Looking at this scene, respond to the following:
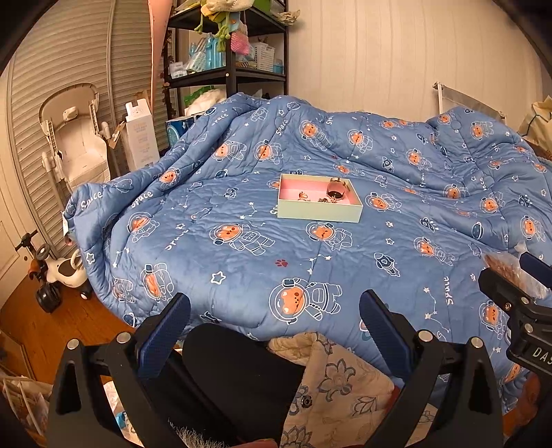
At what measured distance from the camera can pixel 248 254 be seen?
1.259ft

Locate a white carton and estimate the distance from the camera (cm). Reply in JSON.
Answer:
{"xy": [140, 134], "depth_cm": 64.9}

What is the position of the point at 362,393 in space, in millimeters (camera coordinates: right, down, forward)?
(107, 198, 187)

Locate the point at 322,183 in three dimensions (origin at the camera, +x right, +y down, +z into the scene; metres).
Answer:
(0.134, -0.139, 0.582)

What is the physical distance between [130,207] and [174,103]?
177.1cm

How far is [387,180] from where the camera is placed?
683 mm

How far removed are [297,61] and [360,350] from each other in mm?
1787

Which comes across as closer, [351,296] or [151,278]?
[351,296]

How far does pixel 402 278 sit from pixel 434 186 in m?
0.517

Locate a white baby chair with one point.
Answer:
(78, 138)

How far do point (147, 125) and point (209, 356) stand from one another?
0.833 meters

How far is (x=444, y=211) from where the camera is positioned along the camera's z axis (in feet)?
1.535

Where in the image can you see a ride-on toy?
(57,272)

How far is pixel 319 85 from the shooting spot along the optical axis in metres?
1.304

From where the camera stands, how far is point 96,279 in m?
0.360

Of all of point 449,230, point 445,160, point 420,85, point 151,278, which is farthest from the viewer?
point 420,85

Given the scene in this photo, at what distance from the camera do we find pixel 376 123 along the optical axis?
745 mm

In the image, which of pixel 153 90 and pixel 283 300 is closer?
pixel 283 300

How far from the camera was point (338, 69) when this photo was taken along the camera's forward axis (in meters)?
1.167

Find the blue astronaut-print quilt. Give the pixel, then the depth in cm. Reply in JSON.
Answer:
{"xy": [242, 262], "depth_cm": 36.5}

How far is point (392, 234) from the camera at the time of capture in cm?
43.7
